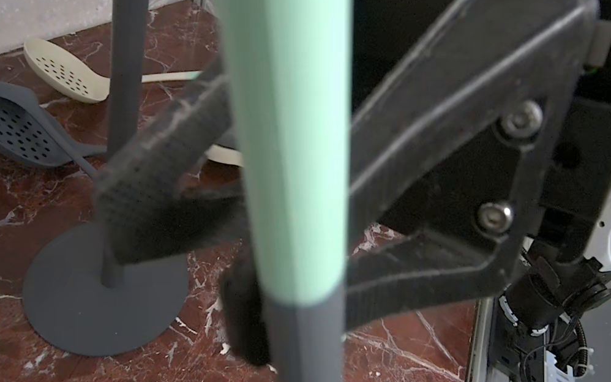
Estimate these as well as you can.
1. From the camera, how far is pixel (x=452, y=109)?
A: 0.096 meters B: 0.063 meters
B: 0.063 meters
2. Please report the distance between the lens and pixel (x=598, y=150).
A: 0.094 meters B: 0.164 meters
A: 0.094 meters
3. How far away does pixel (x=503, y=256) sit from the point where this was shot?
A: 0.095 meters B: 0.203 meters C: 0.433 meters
A: 0.095 meters
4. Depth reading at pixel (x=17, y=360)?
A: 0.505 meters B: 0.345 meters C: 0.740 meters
B: 0.345 meters
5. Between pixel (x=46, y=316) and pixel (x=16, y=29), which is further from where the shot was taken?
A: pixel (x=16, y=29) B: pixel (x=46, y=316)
A: pixel (x=16, y=29)
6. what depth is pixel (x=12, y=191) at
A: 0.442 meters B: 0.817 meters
A: 0.442 meters
